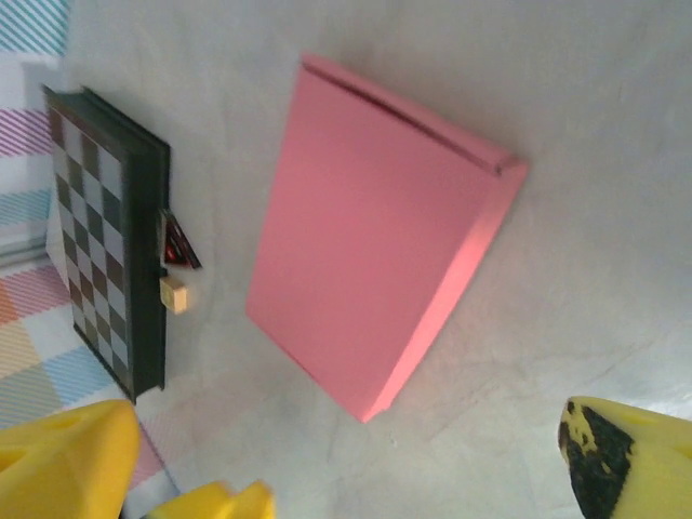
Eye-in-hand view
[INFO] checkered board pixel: (108, 238)
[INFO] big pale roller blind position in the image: not in this picture
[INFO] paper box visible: yes
